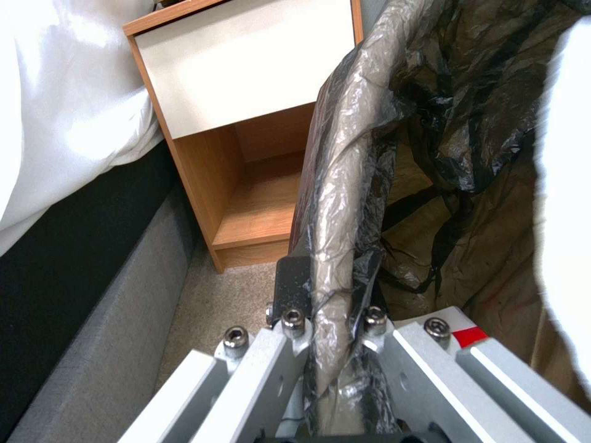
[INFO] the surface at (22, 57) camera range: 36.7 cm.
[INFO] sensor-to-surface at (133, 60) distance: 54.0 cm.
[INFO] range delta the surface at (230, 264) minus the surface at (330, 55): 24.5 cm.
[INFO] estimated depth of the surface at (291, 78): 49.9 cm.
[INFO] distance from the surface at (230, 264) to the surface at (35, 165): 41.3 cm.
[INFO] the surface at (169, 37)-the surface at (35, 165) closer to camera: The surface at (35, 165).
